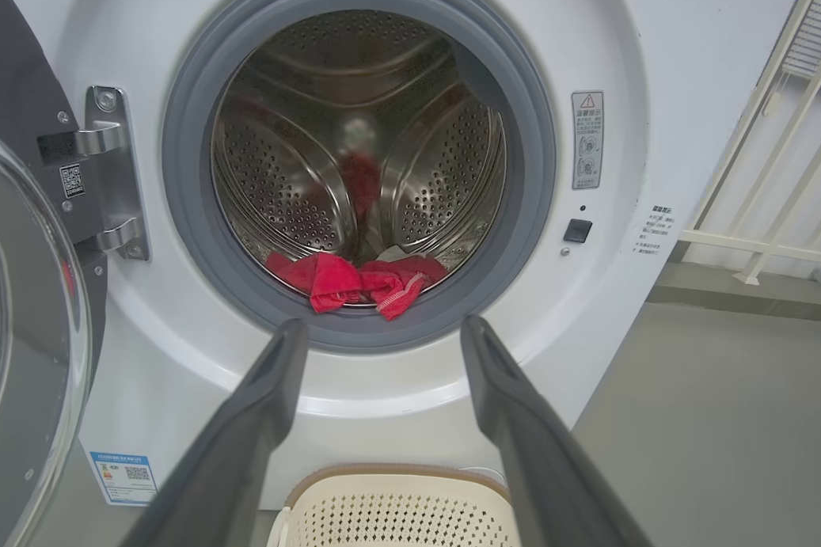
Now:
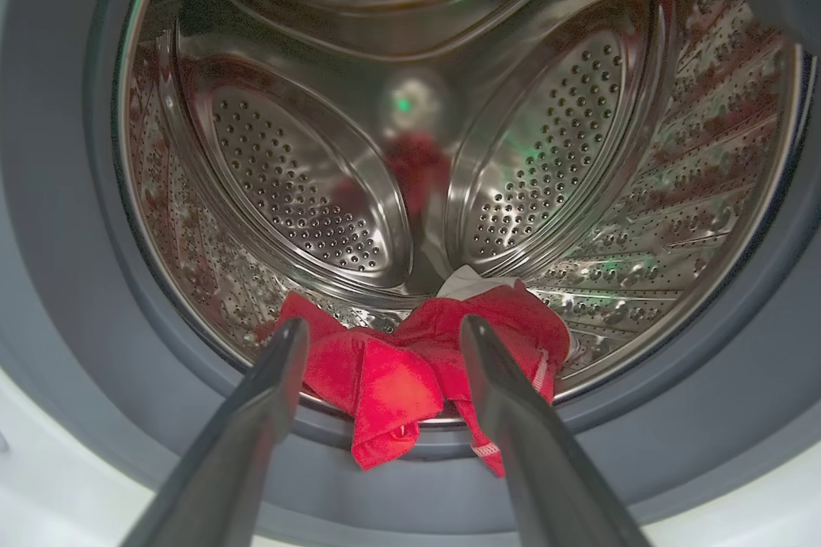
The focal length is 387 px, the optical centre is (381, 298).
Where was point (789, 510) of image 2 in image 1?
[543, 323]
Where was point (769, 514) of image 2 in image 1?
[535, 327]
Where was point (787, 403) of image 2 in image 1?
[507, 249]
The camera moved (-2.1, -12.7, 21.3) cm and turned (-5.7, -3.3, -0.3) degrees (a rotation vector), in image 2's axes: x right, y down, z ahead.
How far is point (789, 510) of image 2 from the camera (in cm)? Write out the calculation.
Match in image 1: (543, 323)
Lens distortion: too large to triangulate
Depth by eye ≈ 19.6 cm
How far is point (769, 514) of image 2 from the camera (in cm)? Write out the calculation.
Match in image 1: (535, 327)
Lens distortion: too large to triangulate
Depth by eye ≈ 20.1 cm
